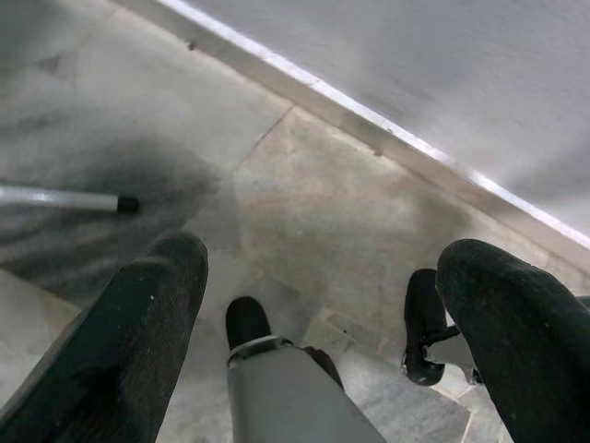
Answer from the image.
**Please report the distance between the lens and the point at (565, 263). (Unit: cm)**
Estimated at 69.5 cm.

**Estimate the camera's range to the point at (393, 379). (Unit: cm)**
Roughly 64.7 cm from the viewpoint.

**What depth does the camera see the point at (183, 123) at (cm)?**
The camera is 66.8 cm from the point at (183, 123).

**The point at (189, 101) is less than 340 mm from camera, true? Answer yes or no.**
No.

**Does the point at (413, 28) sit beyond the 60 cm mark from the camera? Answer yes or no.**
No.

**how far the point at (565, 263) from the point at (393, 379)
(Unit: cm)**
Close to 39.3 cm.

